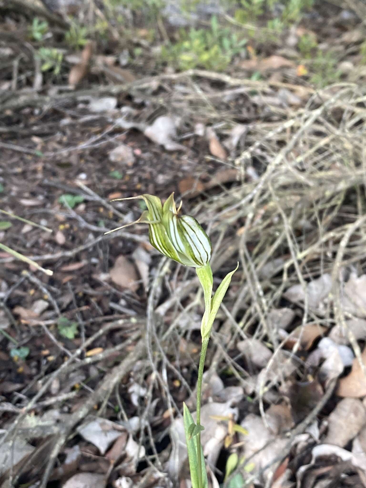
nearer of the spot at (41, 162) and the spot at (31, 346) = The spot at (31, 346)
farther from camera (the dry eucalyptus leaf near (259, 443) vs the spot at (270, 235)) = The spot at (270, 235)
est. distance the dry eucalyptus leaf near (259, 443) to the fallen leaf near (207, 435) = 1.1 inches
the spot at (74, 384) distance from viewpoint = 13.7 inches
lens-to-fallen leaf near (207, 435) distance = 12.9 inches
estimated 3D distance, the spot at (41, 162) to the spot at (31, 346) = 6.8 inches
